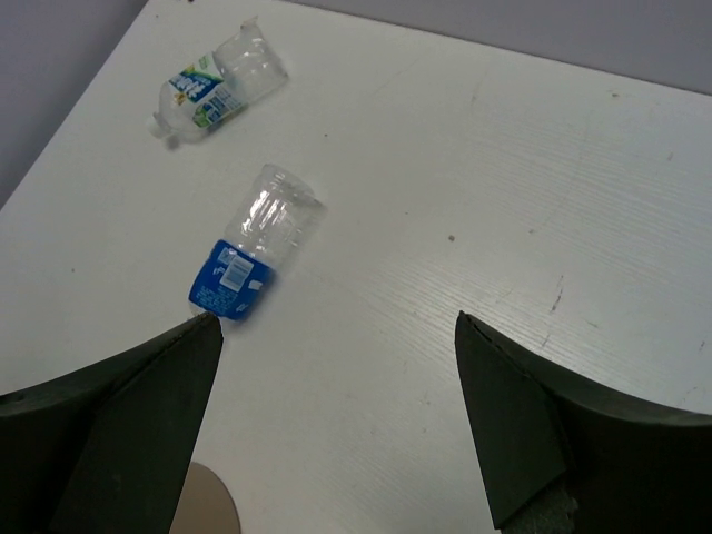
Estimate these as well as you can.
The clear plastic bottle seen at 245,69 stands 7cm high.
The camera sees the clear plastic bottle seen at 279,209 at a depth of 50cm.
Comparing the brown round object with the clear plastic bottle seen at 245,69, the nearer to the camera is the brown round object.
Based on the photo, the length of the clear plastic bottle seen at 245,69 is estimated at 19cm.
